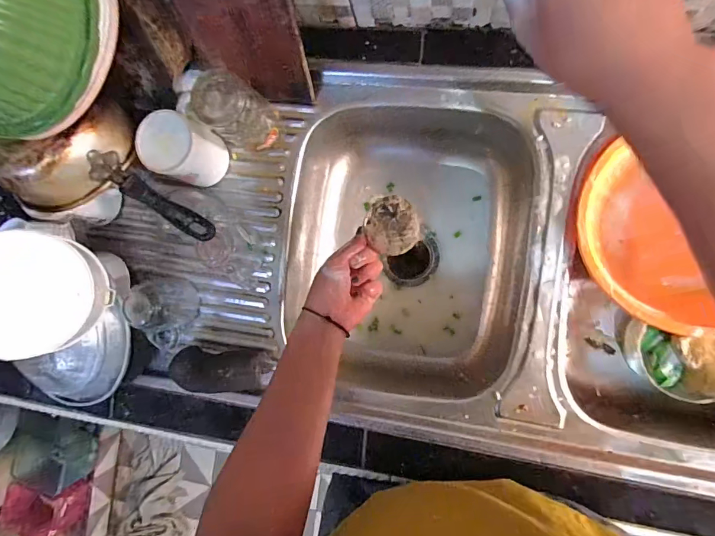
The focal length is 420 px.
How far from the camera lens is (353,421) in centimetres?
56.3

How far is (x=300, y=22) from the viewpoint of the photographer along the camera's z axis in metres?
0.57

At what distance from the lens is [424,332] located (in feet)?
2.31

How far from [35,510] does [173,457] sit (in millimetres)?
438

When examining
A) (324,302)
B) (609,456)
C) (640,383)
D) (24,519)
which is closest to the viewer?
(324,302)

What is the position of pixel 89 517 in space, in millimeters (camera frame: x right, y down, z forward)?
(-995, 927, 1545)

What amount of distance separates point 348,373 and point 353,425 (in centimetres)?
14.4

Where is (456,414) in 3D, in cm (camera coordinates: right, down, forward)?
(13.5, 19.9, 56.7)

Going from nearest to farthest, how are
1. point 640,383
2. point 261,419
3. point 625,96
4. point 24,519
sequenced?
point 625,96 < point 261,419 < point 640,383 < point 24,519

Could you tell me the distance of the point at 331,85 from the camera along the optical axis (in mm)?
589

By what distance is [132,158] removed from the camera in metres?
0.55

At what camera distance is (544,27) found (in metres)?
0.23

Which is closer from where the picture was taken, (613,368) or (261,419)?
(261,419)

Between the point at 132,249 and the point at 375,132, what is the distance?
43.0 centimetres

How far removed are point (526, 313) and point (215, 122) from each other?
0.46 metres

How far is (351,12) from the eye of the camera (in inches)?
21.49

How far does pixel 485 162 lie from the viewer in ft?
2.17

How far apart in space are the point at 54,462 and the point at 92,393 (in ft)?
3.52

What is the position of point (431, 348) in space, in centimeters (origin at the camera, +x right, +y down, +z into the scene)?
(12.4, 13.6, 70.1)

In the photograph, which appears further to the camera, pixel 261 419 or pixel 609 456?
pixel 609 456

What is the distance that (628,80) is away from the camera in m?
0.23

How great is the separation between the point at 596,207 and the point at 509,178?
13.2cm

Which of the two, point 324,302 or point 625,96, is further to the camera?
point 324,302
